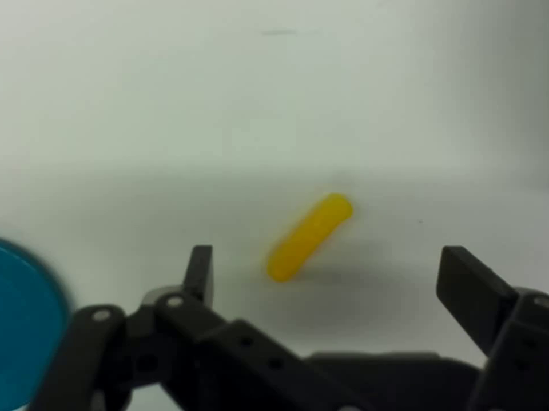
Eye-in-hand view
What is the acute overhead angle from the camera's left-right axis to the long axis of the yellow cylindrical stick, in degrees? 46°
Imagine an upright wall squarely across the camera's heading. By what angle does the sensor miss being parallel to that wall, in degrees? 72°
